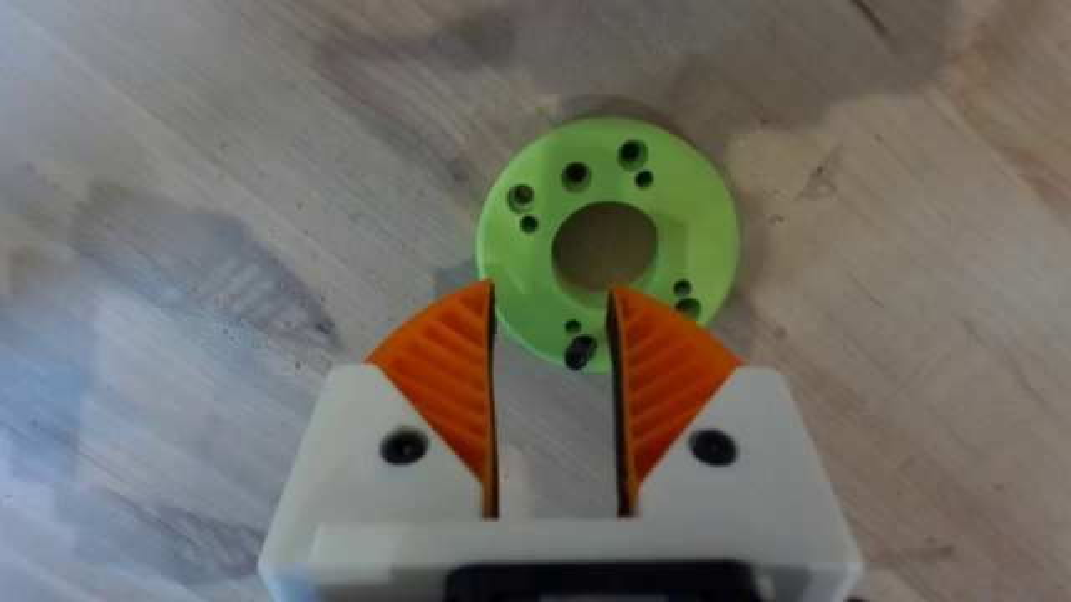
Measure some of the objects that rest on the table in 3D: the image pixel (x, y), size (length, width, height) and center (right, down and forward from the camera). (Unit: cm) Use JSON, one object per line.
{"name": "green plastic ring", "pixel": [643, 166], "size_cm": [8.3, 7.8, 2.0], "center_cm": [2.3, -2.2, 20.8]}

